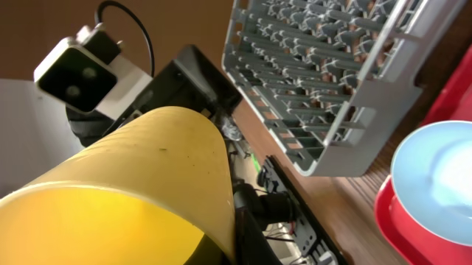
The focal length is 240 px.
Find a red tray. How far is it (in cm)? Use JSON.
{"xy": [423, 249], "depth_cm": 29.7}
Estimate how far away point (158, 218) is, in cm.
11.7
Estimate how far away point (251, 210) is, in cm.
43.9
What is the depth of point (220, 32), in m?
0.780
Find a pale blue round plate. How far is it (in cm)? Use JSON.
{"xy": [431, 162], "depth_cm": 28.4}
